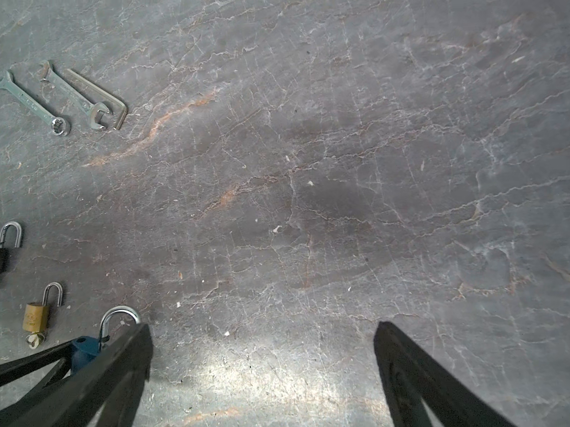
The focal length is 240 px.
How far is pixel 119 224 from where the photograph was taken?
9.35 inches

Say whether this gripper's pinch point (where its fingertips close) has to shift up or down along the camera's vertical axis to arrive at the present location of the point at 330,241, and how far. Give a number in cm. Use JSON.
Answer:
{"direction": "up", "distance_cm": 2.6}

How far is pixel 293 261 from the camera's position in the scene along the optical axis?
0.671 feet

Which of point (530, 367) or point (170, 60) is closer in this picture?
point (530, 367)

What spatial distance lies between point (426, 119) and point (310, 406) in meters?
0.229

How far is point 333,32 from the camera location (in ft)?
0.721

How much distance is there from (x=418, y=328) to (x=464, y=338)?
0.028 meters

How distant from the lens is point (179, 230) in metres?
0.225

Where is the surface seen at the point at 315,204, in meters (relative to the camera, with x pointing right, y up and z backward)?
(0.025, 0.008, -0.206)

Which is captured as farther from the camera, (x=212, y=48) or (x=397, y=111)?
(x=212, y=48)

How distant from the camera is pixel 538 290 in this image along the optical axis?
0.176m

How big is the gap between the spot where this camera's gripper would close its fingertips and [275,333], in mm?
114

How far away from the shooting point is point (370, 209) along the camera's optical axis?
19.9 centimetres

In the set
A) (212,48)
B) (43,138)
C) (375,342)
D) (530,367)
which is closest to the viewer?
(375,342)

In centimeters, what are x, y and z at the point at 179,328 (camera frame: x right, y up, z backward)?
(-9.7, -9.8, -21.5)

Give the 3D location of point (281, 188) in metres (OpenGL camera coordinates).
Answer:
(-0.004, 0.022, -0.213)

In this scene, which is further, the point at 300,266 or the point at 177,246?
the point at 177,246

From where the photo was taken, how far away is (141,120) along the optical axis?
0.247 m

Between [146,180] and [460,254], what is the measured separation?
282 mm

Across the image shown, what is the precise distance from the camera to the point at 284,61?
0.225m

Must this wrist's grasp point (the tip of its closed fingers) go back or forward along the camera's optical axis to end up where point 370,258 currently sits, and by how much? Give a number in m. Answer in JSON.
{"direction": "forward", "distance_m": 0.099}

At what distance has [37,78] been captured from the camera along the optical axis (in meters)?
0.285

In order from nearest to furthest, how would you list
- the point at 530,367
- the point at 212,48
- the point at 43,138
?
the point at 530,367, the point at 212,48, the point at 43,138

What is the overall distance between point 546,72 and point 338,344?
0.242 metres

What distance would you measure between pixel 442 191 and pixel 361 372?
0.463 feet

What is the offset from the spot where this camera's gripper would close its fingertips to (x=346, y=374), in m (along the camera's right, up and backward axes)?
(0.055, -0.066, -0.094)

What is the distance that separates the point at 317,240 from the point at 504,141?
0.151 meters
